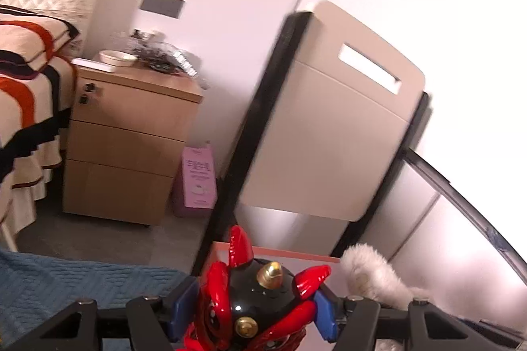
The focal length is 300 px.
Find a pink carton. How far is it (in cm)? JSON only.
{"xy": [195, 182], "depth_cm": 142.3}
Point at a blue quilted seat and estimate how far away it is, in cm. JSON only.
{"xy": [28, 288], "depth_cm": 39.6}
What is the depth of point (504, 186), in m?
0.404
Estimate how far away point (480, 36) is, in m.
0.424
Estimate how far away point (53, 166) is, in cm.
84.0
